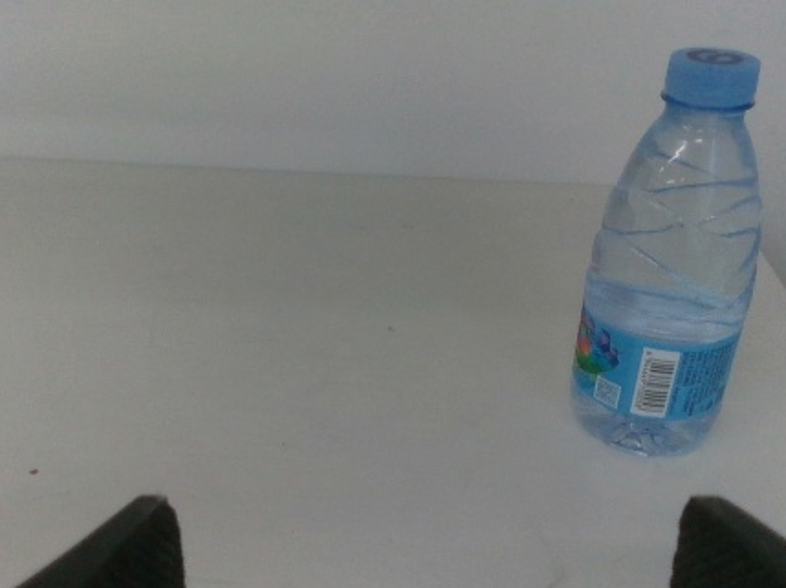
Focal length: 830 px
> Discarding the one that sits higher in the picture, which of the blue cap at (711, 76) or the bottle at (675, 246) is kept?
The bottle.
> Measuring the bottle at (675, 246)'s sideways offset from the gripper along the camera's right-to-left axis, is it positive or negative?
Negative.
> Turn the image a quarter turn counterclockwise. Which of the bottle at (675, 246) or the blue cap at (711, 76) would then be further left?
The blue cap.
